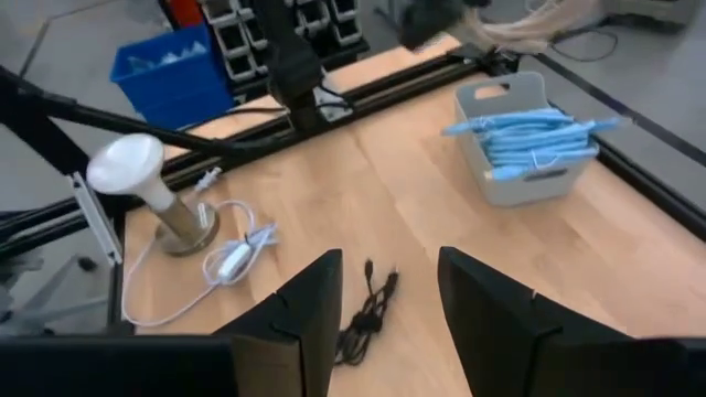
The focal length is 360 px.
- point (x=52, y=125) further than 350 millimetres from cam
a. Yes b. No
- a
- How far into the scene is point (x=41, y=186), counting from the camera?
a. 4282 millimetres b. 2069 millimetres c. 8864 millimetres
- b
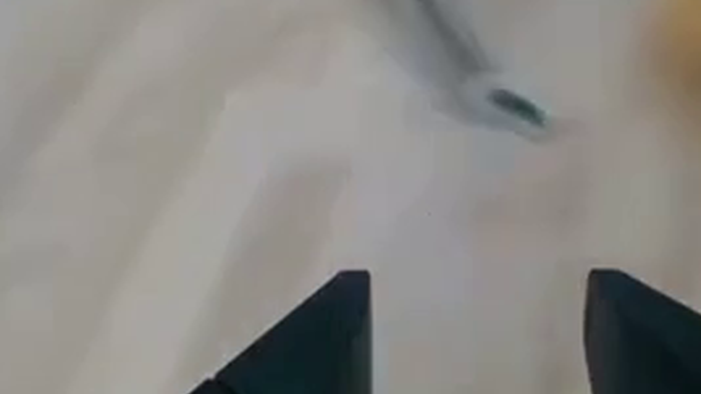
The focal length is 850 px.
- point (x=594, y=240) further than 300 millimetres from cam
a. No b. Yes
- b
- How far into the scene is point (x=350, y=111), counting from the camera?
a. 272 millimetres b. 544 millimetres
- b
